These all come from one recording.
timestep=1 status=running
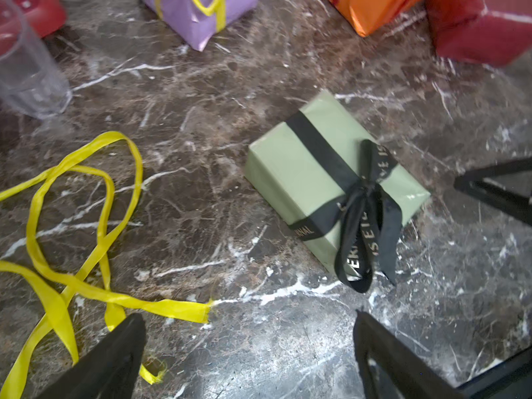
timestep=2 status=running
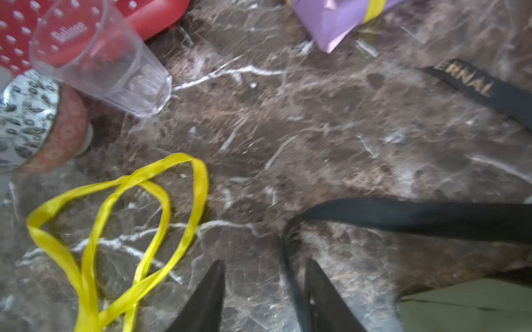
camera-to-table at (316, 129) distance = 17.9cm.
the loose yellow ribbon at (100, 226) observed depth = 20.8cm.
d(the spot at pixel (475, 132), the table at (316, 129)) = 12.2cm.
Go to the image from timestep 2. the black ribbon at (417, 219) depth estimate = 14.3cm.
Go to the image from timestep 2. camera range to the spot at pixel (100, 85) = 17.3cm.
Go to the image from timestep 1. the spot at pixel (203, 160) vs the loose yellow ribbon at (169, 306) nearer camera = The loose yellow ribbon at (169, 306).
